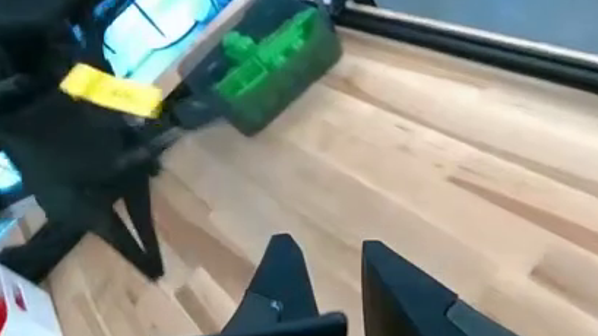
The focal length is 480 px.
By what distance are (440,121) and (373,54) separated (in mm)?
159

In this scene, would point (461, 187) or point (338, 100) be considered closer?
point (461, 187)

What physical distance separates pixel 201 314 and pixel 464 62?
15.60 inches

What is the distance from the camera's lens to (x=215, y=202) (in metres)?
0.593

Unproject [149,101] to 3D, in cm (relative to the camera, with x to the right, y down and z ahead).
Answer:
(-7.5, -3.4, 24.7)

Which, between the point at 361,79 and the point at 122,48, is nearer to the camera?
the point at 361,79

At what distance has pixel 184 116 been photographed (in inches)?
11.79

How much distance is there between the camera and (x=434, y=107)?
50.8 cm

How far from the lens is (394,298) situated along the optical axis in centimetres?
7.9

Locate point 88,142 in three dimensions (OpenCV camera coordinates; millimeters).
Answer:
(-119, -14, 277)

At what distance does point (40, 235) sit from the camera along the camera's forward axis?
70.9 centimetres

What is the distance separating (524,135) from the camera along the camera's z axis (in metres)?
0.435

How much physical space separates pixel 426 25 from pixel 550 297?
353mm

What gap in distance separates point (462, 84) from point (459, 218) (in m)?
0.165

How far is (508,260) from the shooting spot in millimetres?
377

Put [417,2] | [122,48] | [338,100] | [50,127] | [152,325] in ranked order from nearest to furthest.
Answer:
[50,127], [152,325], [338,100], [417,2], [122,48]

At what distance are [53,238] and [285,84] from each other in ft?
1.259

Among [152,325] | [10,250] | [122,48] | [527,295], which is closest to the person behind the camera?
[527,295]

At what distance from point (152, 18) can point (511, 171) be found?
299.9 cm

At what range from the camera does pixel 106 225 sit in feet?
0.983

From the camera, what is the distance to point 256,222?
539mm

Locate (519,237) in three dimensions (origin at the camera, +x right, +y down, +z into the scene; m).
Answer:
(0.183, 0.057, 0.383)
